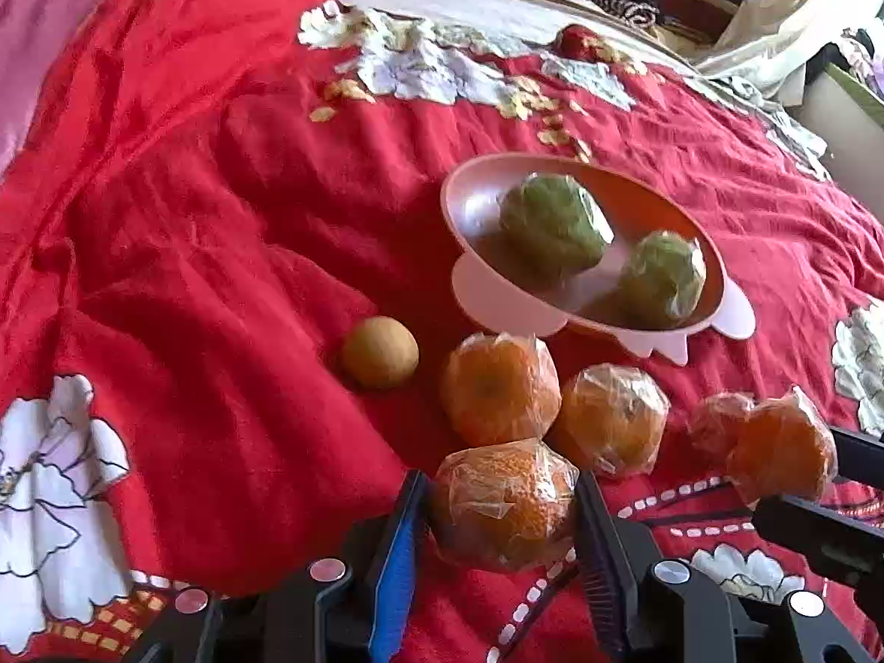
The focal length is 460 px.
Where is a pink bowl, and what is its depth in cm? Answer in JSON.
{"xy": [475, 191], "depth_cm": 21.6}
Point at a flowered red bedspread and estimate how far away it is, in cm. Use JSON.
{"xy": [159, 232], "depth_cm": 17.0}
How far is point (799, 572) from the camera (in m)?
0.156
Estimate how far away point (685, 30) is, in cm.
131.3
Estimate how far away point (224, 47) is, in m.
0.243
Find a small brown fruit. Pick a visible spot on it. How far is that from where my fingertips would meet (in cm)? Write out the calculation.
Where the fingertips would meet: pixel (495, 494), depth ≈ 13.1 cm
Small brown fruit: pixel (378, 352), depth ≈ 15.3 cm
Ahead = object depth - fingertip depth = 15.3 - 13.1 = 2.2 cm
Right of the fingertips ≈ -4.0 cm
Down from the fingertips ≈ -4.2 cm
Total distance = √(ahead² + right² + down²) = √(2.2² + (-4.0)² + (-4.2)²) = 6.2 cm
